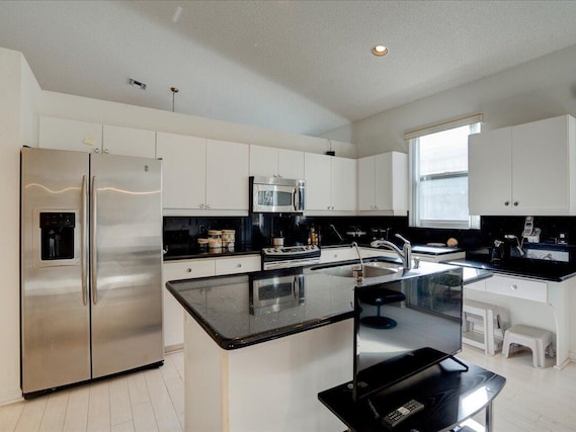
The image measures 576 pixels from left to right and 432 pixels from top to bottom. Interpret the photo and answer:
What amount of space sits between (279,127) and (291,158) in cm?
152

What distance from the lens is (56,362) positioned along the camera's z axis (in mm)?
2211

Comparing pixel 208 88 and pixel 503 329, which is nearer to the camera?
pixel 503 329

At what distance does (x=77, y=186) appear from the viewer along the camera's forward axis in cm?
225

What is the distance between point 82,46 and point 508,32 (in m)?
3.73

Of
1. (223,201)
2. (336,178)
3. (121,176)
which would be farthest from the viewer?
(336,178)

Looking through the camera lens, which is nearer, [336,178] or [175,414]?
[175,414]

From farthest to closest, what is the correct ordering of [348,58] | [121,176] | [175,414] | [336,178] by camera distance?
[336,178] > [348,58] > [121,176] > [175,414]

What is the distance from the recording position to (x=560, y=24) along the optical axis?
2.29 meters

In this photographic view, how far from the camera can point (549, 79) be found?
8.89 feet

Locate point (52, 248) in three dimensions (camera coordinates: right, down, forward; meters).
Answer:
(-1.68, 0.23, 2.19)

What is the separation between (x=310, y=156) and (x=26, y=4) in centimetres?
296

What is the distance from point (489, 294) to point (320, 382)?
8.76 ft

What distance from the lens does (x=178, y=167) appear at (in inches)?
124

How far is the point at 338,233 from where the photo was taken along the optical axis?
456 centimetres

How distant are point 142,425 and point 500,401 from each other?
239 cm

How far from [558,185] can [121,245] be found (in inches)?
141

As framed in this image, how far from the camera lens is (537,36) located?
2443 mm

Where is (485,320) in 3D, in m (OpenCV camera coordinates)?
(1.84, 0.97, 2.74)

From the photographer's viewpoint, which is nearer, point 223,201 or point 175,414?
point 175,414

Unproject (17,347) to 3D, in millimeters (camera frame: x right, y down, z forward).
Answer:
(-1901, 927, 2167)

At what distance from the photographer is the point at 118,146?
2.89 m

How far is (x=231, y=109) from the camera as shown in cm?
428
